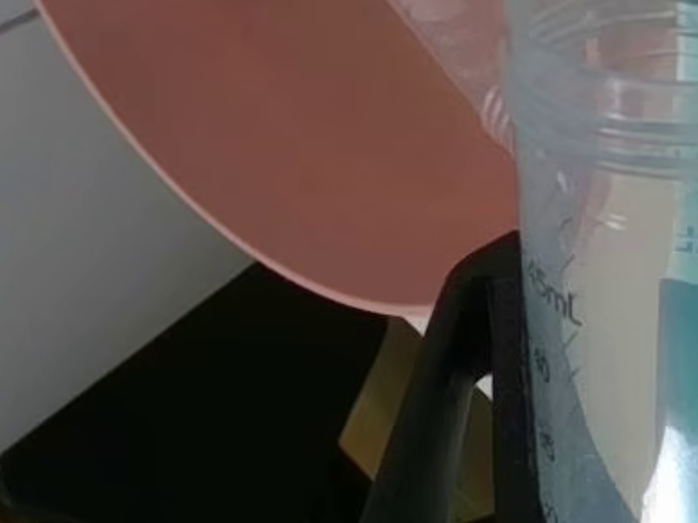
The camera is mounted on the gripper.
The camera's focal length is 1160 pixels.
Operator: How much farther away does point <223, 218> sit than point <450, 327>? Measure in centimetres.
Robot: 15.1
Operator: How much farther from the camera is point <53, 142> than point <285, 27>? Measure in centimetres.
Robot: 21.9
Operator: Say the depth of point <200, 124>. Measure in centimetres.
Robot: 27.3
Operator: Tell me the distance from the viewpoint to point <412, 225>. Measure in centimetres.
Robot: 24.9
